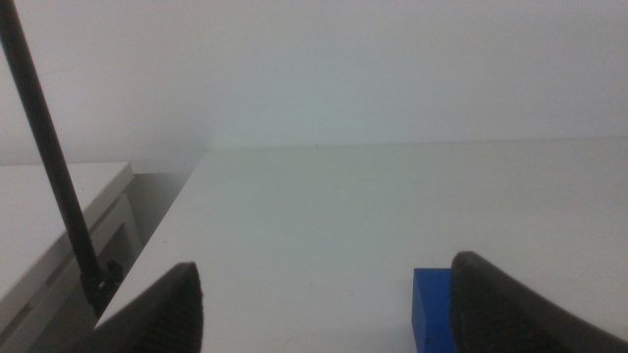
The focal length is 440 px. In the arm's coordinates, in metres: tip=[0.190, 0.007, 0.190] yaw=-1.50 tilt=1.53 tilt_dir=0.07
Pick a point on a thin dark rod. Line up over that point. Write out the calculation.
Thin dark rod: pixel (12, 33)
Spot straight below the gripper: below the picture
Offset right in the picture: about -0.249 m
Offset up in the picture: about 0.292 m
Picture right, in the arm's axes = (cos(yaw), sin(yaw)) = (cos(-1.50), sin(-1.50)) = (0.071, -0.997)
Picture up, in the arm's axes = (-sin(yaw), cos(yaw)) = (0.997, 0.071)
Move = offset right * picture right + offset up * picture up = -0.249 * (0.071, -0.997) + 0.292 * (0.997, 0.071) = (0.273, 0.269) m
Target = tip + move = (0.190, 0.007) + (0.273, 0.269) = (0.463, 0.276) m
Distance to move = sqrt(0.273^2 + 0.269^2) = 0.383 m
Already lined up (within 0.02 m)? 0.383 >= 0.02, so no
